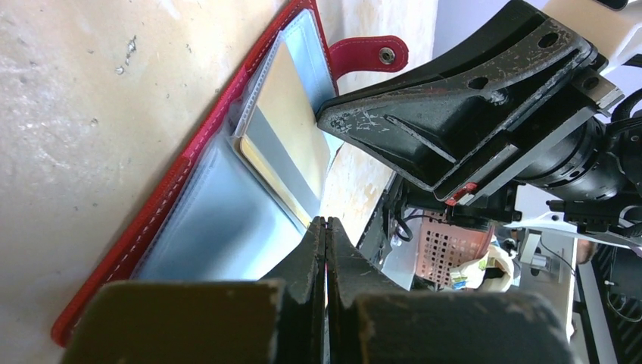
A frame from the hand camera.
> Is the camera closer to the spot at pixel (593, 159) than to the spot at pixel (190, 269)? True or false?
False.
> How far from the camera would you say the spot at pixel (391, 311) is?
The depth is 3.1 centimeters.
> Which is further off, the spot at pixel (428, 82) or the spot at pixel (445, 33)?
The spot at pixel (445, 33) lies farther out.
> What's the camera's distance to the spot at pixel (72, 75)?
The spot at pixel (72, 75) sits about 7.3 centimeters away.
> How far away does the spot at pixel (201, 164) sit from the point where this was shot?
Somewhere near 11.0 centimeters.
